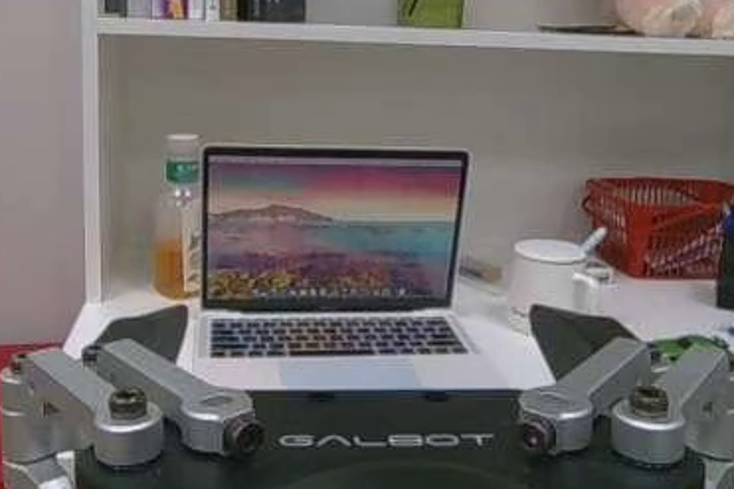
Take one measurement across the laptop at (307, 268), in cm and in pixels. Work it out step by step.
True size ≈ 29.4 cm
Edges: (204, 268), (456, 268)
Size in the image = 456 - 204 = 252 px
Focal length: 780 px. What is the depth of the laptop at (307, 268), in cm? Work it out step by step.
Depth = focal length * true size / size in the image = 780 * 29.4 / 252 = 91.0 cm
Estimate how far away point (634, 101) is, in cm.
123.6
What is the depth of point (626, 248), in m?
1.120
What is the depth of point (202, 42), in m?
1.143
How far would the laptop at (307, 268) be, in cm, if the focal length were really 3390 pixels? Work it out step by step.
Depth = focal length * true size / size in the image = 3390 * 29.4 / 252 = 395.5 cm
